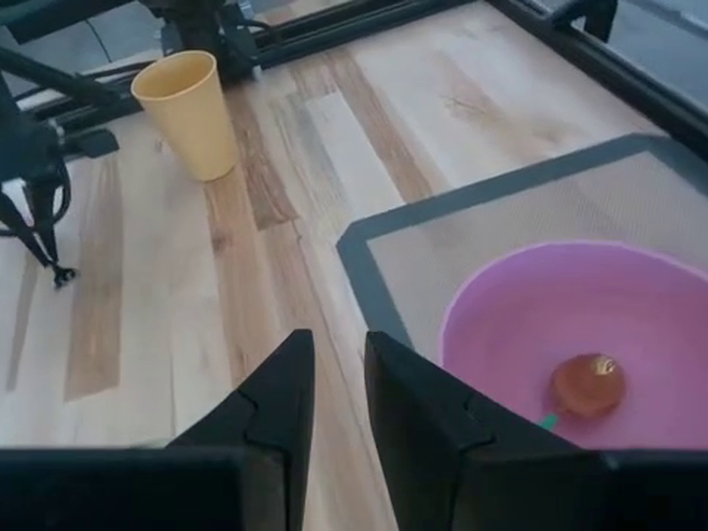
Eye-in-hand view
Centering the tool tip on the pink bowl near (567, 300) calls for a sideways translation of 0.15 meters to the right.
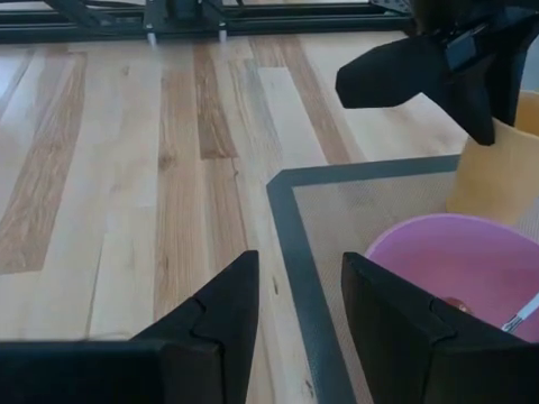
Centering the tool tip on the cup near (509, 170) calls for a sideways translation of 0.16 meters to the right.
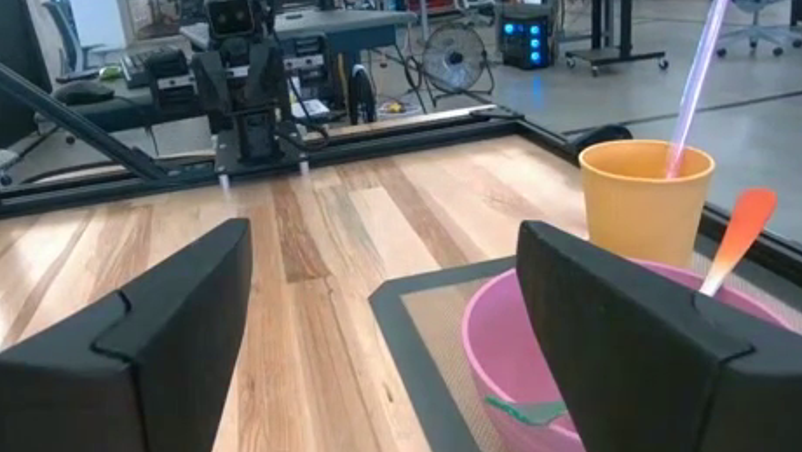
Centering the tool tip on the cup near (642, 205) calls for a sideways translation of 0.19 meters to the right.
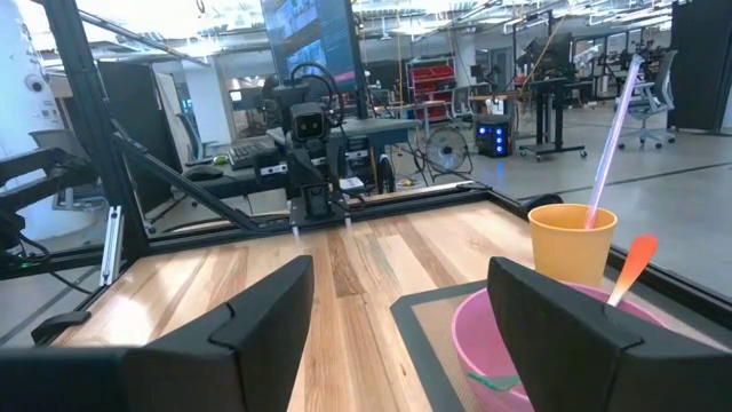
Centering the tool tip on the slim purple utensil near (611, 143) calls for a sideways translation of 0.25 meters to the right.
